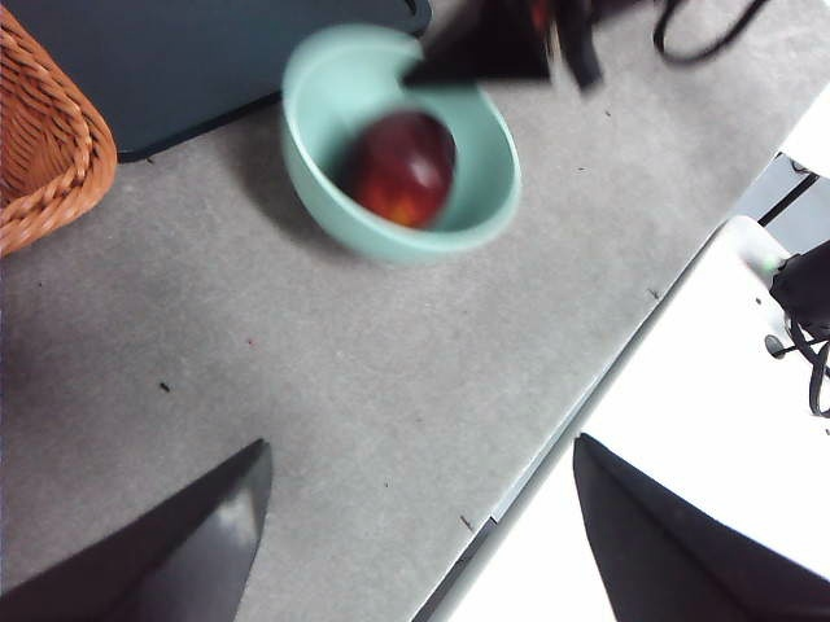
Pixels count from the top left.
wrist image vertical delta from the gripper axis to the plum: Up by 3.5 cm
TCP to the bowl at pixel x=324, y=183 along tool axis: 16.4 cm
lateral and vertical gripper move to the bowl: Left by 4.6 cm, then up by 3.2 cm
the plum sideways distance from gripper: Left by 1.3 cm
